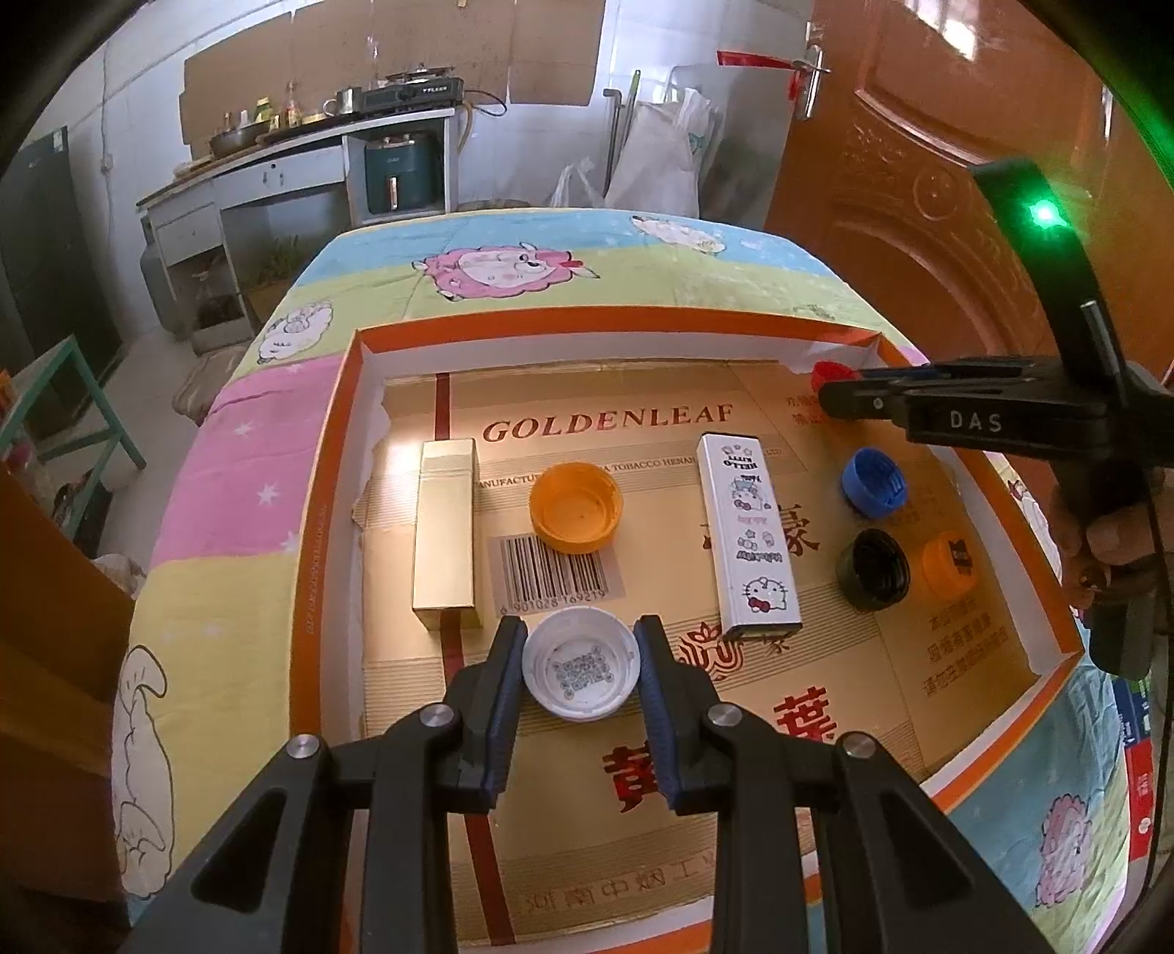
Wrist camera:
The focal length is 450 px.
Query: If the camera image is displayed rotated a half-turn, which side, left or right, would the blue cap at column 874, row 485 be on relative to the orange cap at column 577, row 501?
Result: left
Query: Suppose a sheet of paper hides the photo's left half. Would most of the blue cap at column 874, row 485 be hidden?
Result: no
Query: Scanning the photo from top to bottom, which of the white bottle cap at column 580, row 657 or the blue cap at column 874, row 485 would you reach first?
Result: the blue cap
